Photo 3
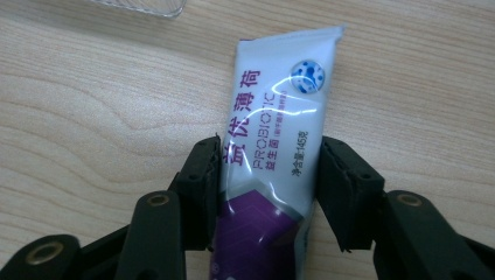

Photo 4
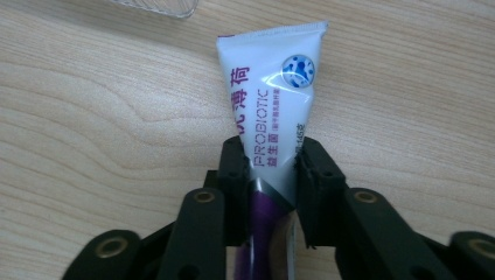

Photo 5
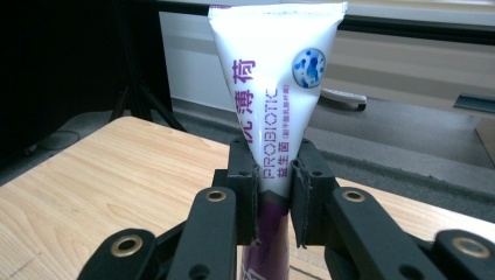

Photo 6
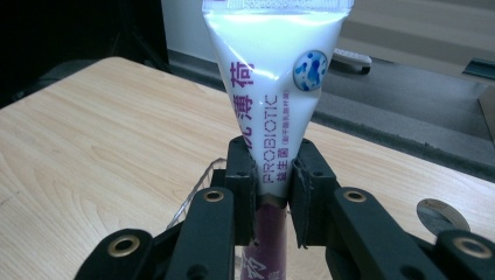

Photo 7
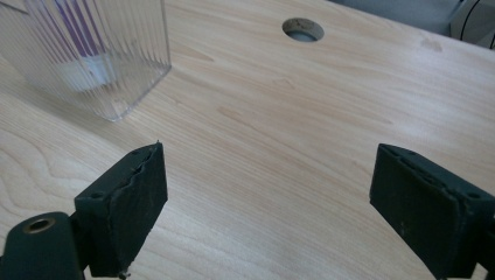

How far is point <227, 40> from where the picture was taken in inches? 10.8 in.
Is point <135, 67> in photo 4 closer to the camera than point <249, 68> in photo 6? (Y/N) N.
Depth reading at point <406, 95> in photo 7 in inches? 9.7 in.
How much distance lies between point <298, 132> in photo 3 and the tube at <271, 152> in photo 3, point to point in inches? 0.4 in.
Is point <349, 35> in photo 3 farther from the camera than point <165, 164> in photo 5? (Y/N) N.
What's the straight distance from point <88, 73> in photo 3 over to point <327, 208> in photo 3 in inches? 4.7 in.
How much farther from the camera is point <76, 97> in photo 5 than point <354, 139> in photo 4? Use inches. 46.3 in.
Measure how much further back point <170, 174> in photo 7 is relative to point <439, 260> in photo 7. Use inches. 4.4 in.
